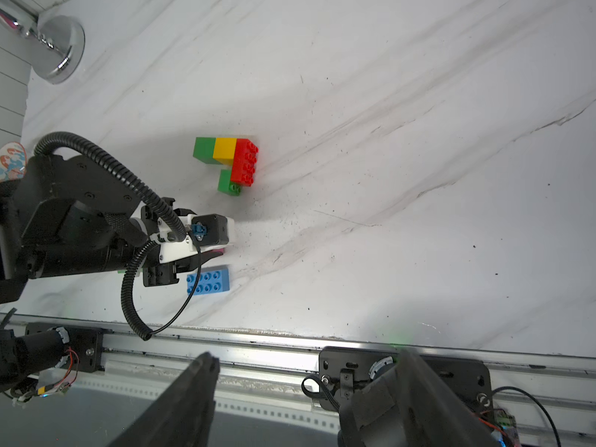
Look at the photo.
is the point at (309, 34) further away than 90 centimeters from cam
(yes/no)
No.

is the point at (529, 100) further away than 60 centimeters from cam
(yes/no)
No.

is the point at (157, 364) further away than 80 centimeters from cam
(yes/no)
No.

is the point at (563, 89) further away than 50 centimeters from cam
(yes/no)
No.

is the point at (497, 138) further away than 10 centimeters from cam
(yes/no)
Yes.

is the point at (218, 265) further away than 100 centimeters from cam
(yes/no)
No.

